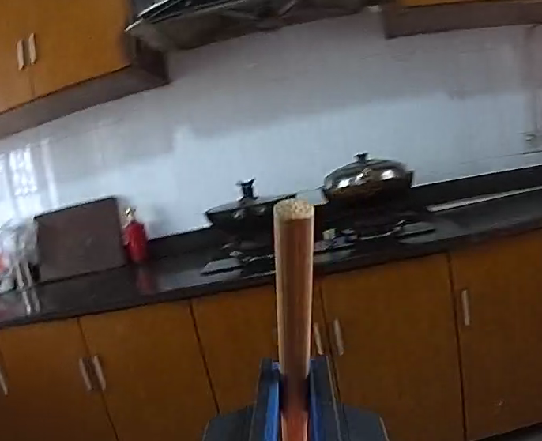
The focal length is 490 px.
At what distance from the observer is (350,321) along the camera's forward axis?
1.339 meters

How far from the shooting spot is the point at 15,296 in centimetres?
177.8

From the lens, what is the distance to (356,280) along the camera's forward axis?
1324 millimetres

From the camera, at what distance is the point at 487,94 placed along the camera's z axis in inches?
69.09

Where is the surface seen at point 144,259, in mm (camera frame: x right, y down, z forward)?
(-498, 150, 1883)

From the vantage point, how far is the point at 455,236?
4.212 feet

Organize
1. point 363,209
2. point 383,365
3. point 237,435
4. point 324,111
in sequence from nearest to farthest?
point 237,435 → point 383,365 → point 363,209 → point 324,111

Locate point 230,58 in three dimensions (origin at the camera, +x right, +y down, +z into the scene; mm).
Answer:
(-163, -640, 1850)

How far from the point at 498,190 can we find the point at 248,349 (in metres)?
1.150

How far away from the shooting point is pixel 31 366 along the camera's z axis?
145.4cm

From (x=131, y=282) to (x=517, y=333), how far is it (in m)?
1.243

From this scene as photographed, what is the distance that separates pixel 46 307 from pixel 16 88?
0.793m

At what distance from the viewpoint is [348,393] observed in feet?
4.483

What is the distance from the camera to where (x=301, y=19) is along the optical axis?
1.746 meters

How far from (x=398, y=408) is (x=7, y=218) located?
1825 millimetres

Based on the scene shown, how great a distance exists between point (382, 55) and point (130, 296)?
1271mm

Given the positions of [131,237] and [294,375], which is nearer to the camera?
[294,375]

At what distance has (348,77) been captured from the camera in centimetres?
181.1

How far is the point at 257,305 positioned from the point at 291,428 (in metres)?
1.257

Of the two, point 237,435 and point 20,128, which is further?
point 20,128

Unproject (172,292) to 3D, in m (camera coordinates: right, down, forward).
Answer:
(-0.284, 0.206, 1.379)

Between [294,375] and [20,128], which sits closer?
[294,375]

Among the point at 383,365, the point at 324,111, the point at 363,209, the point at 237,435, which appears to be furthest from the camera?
the point at 324,111
